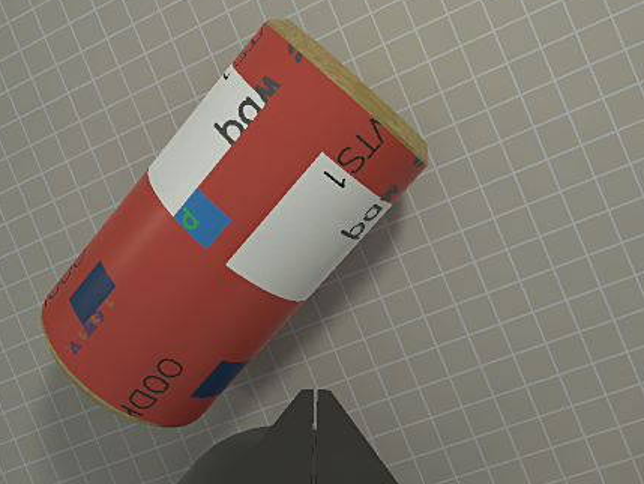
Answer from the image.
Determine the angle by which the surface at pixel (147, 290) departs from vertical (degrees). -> 89
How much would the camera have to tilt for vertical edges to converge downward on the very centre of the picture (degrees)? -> 12
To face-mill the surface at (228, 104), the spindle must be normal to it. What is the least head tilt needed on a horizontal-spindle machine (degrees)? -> 56
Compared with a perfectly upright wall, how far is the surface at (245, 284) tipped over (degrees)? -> 57
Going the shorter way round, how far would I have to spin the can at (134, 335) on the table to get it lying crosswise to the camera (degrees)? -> 48
